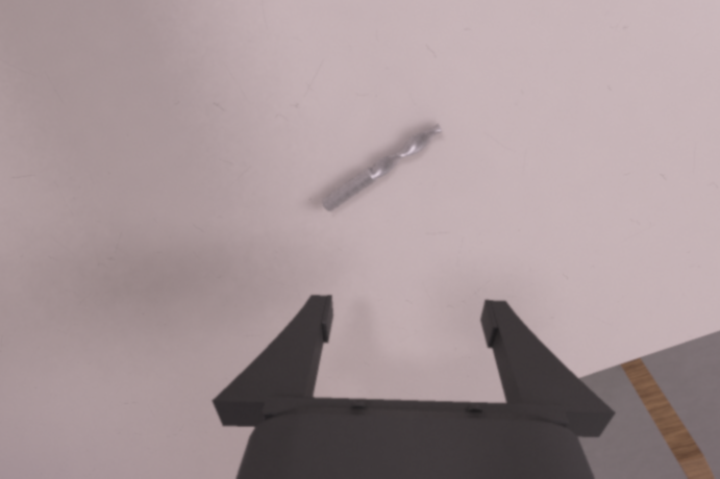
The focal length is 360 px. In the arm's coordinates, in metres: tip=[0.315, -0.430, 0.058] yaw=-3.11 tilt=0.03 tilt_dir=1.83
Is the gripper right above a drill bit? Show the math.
Drill bit: pixel (378, 170)
Going straight down, the gripper lands at: (404, 230)
Error right in the image ≈ -0.015 m
Error up in the image ≈ 0.041 m
Image right, in the arm's axes = (cos(yaw), sin(yaw)) = (cos(-3.11), sin(-3.11)) = (-1.000, -0.032)
Image up, in the arm's axes = (-sin(yaw), cos(yaw)) = (0.032, -1.000)
Move = error right × image right + error up × image up = -0.015 × (-1.000, -0.032) + 0.041 × (0.032, -1.000) = (0.016, -0.041) m
New position = tip + move = (0.315, -0.430) + (0.016, -0.041) = (0.331, -0.471) m
Distance to move = √(0.016² + (-0.041)²) = 0.044 m
Lined up (within 0.02 m)? 0.044 ≥ 0.02, so no
